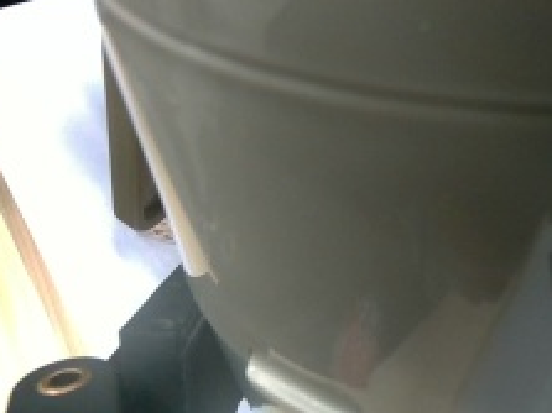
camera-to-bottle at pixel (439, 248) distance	1.8 in
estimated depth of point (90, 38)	17.5 in
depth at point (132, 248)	11.0 in
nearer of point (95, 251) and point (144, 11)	point (144, 11)
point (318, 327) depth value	2.3 in
